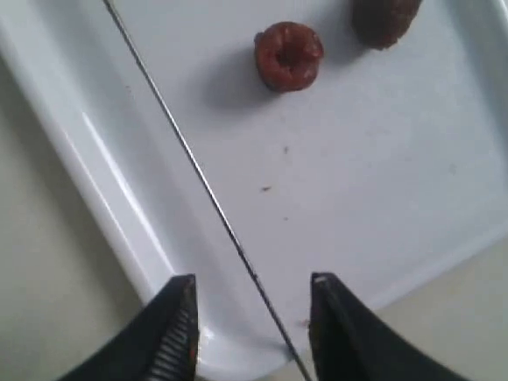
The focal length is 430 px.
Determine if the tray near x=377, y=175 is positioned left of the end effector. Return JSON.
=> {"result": false}
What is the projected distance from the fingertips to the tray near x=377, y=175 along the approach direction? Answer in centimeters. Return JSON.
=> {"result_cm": 8.0}
